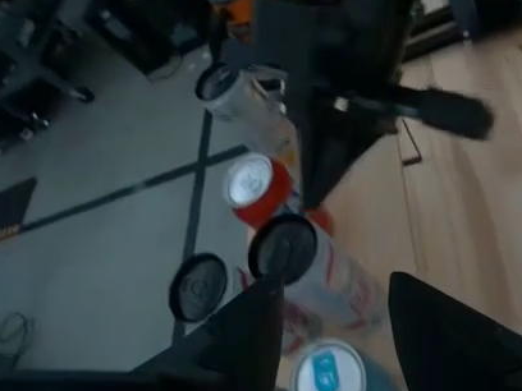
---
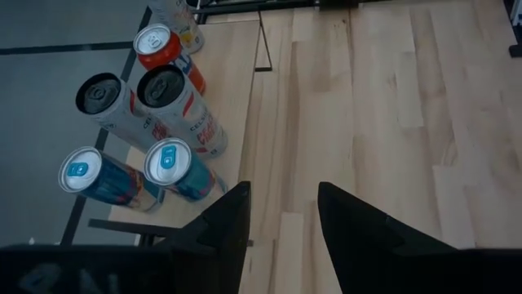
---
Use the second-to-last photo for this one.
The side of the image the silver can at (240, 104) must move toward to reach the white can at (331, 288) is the right.
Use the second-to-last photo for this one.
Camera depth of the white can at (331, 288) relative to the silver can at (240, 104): closer.
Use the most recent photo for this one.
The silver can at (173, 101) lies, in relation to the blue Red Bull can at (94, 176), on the right side of it in the image.
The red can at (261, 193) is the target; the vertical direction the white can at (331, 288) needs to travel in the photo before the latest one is up.
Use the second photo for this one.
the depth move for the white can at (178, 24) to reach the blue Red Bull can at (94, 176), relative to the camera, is closer
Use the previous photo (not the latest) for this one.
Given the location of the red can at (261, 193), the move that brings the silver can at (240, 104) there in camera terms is 2.5 centimeters right, 9.1 centimeters down and 4.5 centimeters back.
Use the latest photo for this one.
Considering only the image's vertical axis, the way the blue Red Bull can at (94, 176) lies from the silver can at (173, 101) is down.
